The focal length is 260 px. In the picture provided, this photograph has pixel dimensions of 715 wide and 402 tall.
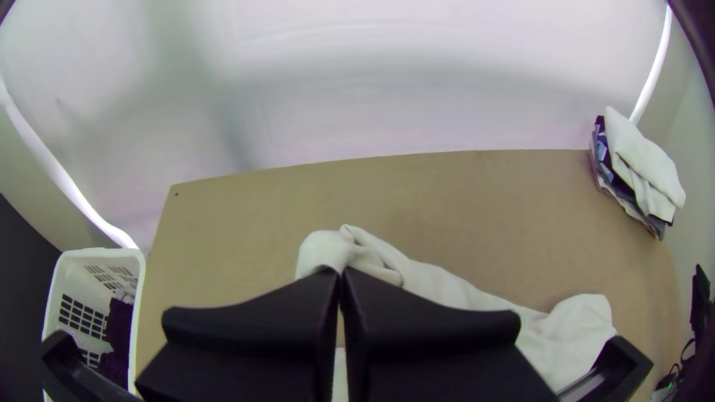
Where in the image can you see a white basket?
(64,298)

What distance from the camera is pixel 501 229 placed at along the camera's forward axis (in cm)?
32.8

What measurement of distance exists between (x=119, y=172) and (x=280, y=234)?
0.435 metres

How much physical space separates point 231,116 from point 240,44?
0.133 meters

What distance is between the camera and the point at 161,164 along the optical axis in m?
0.434

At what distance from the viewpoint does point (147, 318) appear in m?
0.276

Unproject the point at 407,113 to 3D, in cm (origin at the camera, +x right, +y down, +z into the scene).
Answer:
(13.0, -17.7, 45.8)

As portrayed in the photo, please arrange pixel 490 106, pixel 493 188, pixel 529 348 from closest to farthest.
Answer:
pixel 529 348
pixel 493 188
pixel 490 106

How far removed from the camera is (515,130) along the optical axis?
0.501 meters

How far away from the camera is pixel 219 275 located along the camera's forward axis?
31.6cm

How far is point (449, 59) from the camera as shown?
375 mm

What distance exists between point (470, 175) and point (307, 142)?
30.7 cm

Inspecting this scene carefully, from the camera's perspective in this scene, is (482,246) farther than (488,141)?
No

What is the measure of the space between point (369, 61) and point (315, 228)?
0.928 feet

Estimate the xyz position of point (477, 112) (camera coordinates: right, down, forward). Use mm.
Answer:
(290, -198, 462)

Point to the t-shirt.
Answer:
[447,287]

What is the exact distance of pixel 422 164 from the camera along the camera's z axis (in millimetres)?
410

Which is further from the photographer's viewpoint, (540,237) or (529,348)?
(540,237)

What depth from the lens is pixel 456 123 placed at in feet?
1.581
